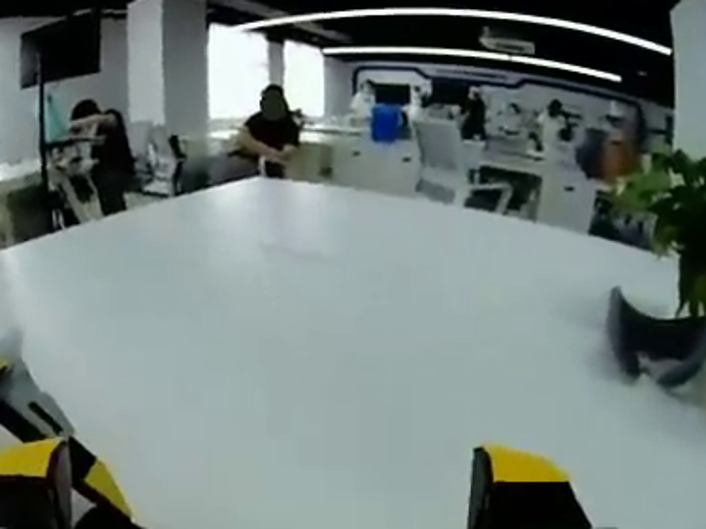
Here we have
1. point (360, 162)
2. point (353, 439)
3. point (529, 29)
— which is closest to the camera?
point (353, 439)

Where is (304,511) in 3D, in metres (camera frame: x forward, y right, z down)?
(0.238, -0.026, 0.172)

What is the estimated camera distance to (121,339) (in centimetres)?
39.7

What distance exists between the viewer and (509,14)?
3665 millimetres

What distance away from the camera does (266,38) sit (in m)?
4.74

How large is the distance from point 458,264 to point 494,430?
1.333 feet

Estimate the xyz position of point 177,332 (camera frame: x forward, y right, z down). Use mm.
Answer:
(428, -203, 82)

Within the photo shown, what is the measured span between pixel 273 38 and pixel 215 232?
16.936 ft

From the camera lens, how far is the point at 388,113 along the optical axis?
131.00 inches

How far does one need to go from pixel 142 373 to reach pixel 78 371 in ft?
0.24

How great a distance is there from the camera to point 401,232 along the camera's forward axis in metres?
0.85

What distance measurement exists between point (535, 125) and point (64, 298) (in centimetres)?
460.1

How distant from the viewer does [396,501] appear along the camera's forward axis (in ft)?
0.83

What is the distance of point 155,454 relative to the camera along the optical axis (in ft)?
0.85

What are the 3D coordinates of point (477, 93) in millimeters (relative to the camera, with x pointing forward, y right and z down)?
(4304, 1575, -2002)

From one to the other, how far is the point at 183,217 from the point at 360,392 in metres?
0.69

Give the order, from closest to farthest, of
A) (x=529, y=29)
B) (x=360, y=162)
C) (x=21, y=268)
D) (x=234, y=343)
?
1. (x=234, y=343)
2. (x=21, y=268)
3. (x=360, y=162)
4. (x=529, y=29)

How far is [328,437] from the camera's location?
0.31 meters

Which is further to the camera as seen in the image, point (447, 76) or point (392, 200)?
point (447, 76)

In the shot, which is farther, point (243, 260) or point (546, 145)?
point (546, 145)

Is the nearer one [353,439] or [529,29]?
[353,439]

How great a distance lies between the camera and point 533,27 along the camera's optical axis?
166.31 inches

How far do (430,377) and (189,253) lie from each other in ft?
1.56
